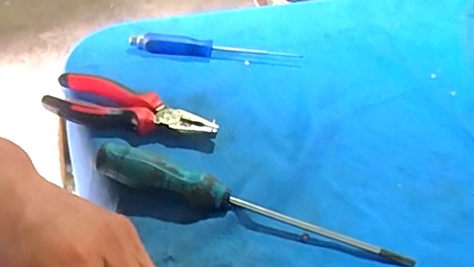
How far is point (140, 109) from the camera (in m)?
0.44
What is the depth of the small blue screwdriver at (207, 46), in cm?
54.6
